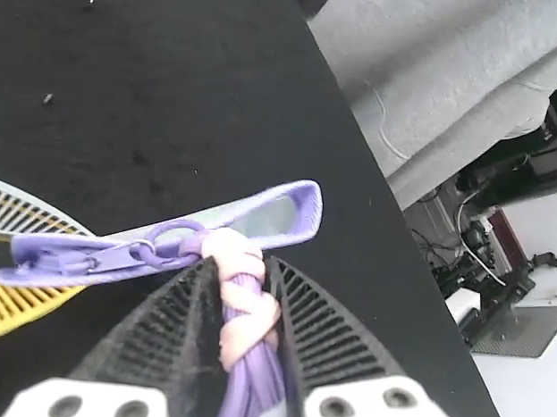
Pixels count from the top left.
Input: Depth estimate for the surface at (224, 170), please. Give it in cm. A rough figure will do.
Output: About 41 cm from the camera.
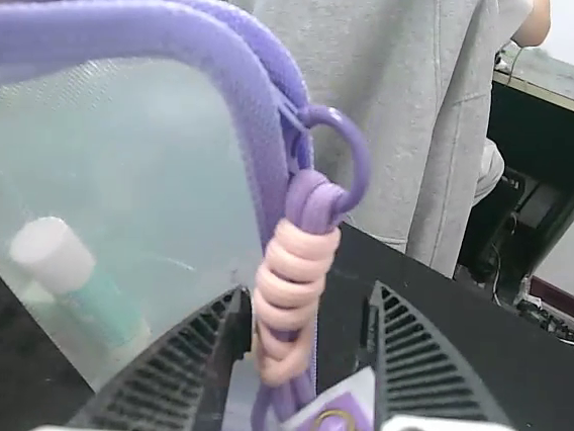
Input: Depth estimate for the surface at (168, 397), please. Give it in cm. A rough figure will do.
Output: About 9 cm from the camera.
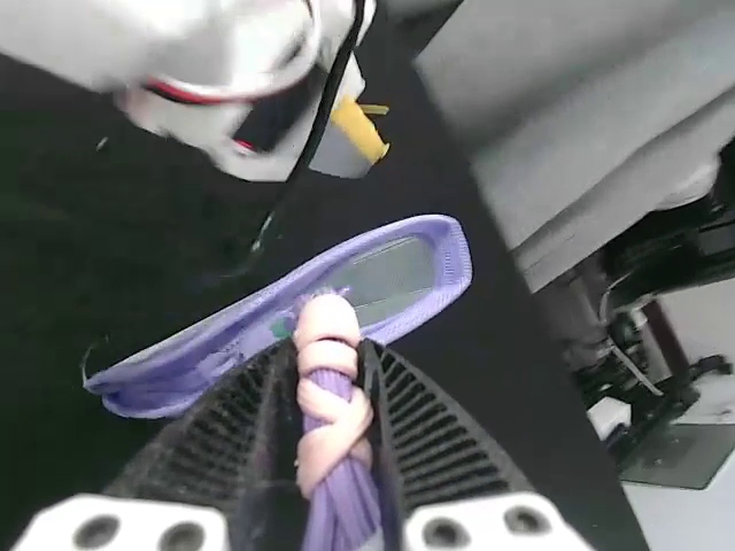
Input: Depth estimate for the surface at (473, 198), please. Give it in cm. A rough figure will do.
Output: About 51 cm from the camera.
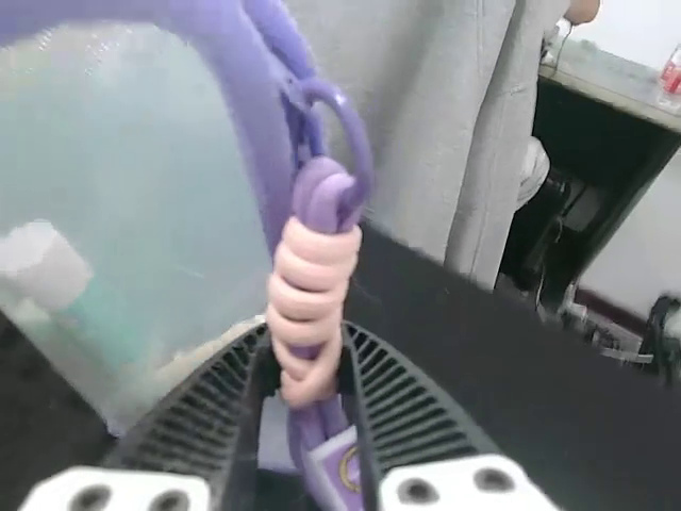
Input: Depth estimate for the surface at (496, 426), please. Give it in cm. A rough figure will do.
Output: About 29 cm from the camera.
